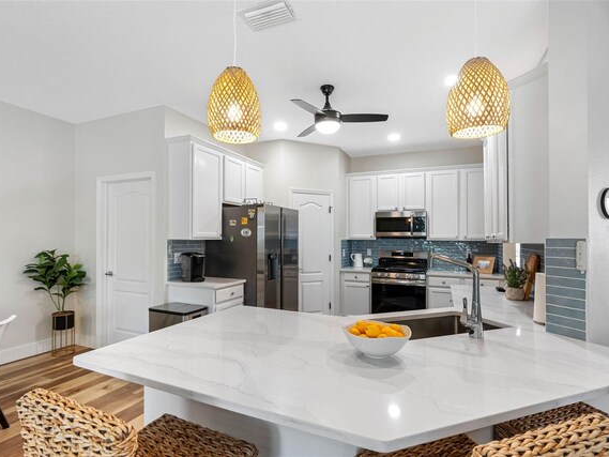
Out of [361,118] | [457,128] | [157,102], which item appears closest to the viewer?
[457,128]

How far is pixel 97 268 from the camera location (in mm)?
3940

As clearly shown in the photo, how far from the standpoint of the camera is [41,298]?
12.3 feet

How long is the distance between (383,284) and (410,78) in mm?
2856

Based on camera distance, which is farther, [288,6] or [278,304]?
[278,304]

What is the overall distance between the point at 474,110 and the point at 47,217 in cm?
441

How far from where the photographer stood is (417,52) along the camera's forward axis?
2.54m

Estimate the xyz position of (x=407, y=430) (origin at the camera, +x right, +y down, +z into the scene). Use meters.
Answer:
(0.25, 0.50, 0.83)

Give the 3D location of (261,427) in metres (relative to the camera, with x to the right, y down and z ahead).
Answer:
(-0.17, 0.78, 1.30)

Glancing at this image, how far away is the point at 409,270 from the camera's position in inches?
190

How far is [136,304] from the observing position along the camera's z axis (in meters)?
3.77

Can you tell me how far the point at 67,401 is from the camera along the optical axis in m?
0.90

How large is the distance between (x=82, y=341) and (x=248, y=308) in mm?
3119

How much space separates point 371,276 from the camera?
4938mm

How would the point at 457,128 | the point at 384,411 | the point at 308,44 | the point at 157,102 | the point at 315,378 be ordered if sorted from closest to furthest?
the point at 384,411 → the point at 315,378 → the point at 457,128 → the point at 308,44 → the point at 157,102

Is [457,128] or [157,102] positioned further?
[157,102]

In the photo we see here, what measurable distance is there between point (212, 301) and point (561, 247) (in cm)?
281

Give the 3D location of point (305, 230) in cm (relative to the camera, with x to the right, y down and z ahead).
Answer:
(1, 3, 489)

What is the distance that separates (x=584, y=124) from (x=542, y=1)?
3.19 feet

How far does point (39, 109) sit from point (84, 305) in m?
2.30

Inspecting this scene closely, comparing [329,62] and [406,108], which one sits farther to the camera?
[406,108]

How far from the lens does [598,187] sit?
1.50 m

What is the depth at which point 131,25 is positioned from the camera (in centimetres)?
221
